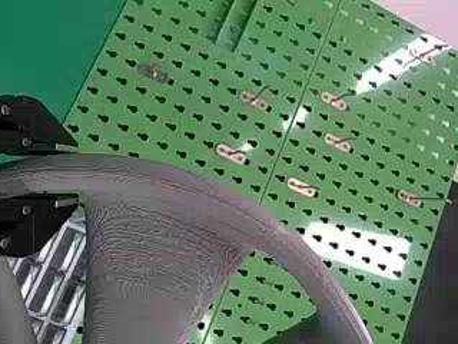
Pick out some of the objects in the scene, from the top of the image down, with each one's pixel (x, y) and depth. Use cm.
- metal pegboard hook: [153, 72], 72.5 cm
- metal pegboard hook: [254, 99], 76.0 cm
- metal pegboard hook: [337, 102], 80.8 cm
- metal pegboard hook: [344, 145], 80.1 cm
- metal pegboard hook: [238, 156], 75.0 cm
- metal pegboard hook: [307, 189], 77.3 cm

